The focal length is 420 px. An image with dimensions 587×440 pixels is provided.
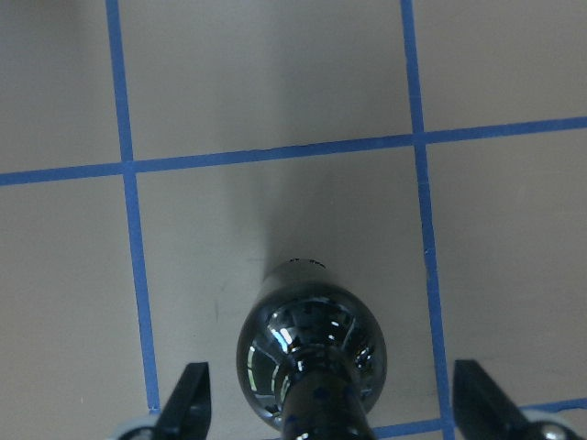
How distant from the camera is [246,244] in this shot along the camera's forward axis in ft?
1.153

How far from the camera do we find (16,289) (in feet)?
1.133

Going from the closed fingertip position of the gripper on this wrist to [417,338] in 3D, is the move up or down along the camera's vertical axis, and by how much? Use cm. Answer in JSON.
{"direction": "down", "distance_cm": 4.3}

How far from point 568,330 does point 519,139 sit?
0.169m

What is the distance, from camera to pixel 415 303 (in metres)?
0.358

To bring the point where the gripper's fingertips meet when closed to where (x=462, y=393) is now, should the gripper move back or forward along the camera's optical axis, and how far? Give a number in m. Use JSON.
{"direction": "back", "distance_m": 0.021}

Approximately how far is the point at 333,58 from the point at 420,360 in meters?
0.264

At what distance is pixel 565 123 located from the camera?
1.177ft

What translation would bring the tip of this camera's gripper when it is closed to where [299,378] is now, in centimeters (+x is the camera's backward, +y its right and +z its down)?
(-0.7, -1.1, 0.4)

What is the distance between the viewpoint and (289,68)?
350 mm

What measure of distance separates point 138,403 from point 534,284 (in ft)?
1.139

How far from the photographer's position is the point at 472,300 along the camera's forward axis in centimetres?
35.9

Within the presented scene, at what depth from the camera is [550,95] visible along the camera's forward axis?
358 mm

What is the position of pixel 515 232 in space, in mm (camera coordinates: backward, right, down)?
(-360, 184, 11)

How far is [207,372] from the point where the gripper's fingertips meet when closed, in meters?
0.045

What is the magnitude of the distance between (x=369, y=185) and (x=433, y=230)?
0.217 feet

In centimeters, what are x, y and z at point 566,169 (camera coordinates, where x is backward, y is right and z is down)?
(-36.0, 22.9, -4.3)

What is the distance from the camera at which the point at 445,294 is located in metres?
0.358

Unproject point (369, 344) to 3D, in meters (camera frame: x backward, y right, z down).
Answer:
(-0.199, 0.033, 0.059)

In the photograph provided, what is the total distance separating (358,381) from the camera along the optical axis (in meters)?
0.174

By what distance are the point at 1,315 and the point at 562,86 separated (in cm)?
50.5

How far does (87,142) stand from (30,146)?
1.80 inches
